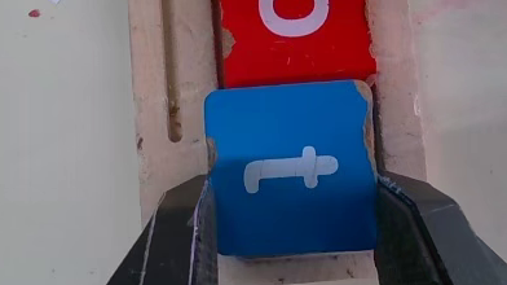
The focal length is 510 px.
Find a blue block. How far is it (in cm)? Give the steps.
Pixel: (291, 147)
Edge pixels: (286, 86), (296, 252)
Size in pixels = √((296 - 286)² + (252 - 86)²) = 166 px
Actual size ≈ 2.9 cm
Distance from the camera = focal length · actual size / size in pixels = 510 · 2.9 / 166 = 8.9 cm
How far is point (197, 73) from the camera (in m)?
0.106
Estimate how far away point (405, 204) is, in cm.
7.9
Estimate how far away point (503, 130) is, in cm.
10.5
